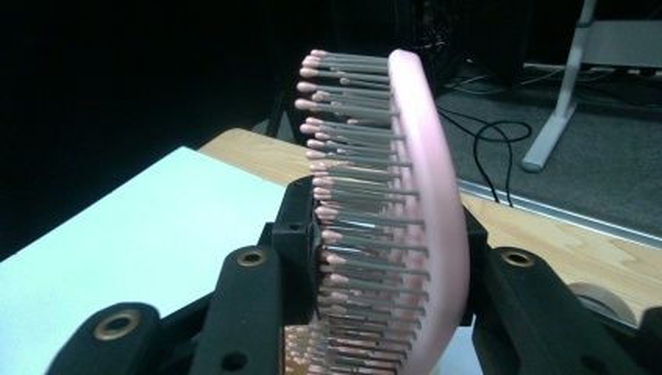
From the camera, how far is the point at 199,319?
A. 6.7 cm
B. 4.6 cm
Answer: A. 6.7 cm
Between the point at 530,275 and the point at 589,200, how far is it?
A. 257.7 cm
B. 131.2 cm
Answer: B. 131.2 cm
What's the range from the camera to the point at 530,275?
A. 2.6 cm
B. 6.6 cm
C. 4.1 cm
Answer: B. 6.6 cm
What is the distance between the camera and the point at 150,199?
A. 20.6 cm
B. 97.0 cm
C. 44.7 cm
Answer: C. 44.7 cm
